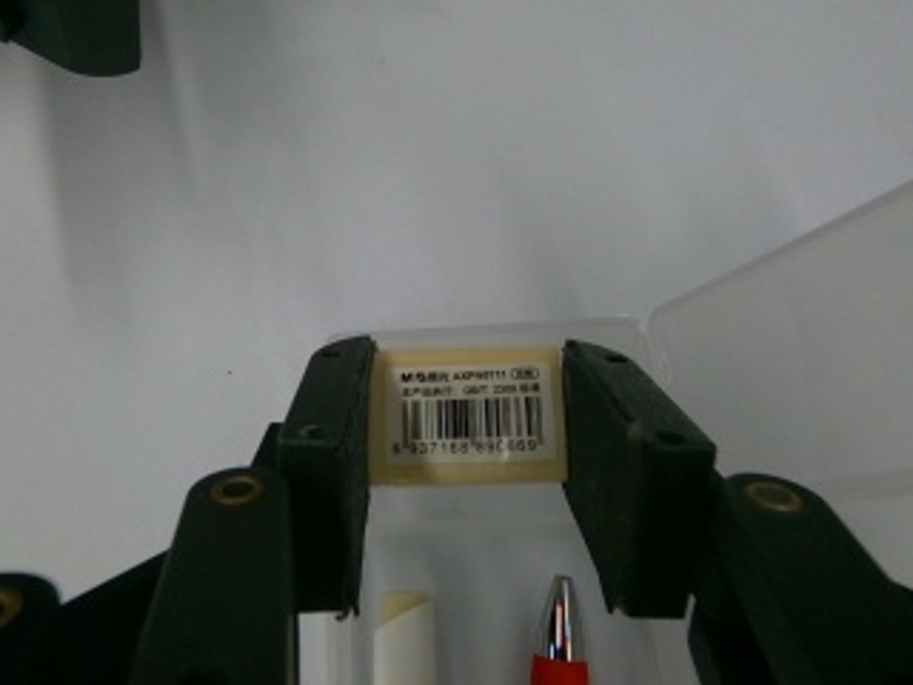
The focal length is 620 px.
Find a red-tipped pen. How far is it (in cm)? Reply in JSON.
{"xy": [557, 626], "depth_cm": 12.9}
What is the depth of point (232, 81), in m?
0.191
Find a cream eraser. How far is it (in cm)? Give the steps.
Pixel: (469, 409)
Endpoints: (466, 349), (466, 483)
Size in pixels = 483 - 349 = 134 px
Physical size: about 1.9 cm
Depth = focal length * physical size / size in pixels = 620 * 1.9 / 134 = 8.8 cm
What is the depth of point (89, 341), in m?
0.164
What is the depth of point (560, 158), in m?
0.178
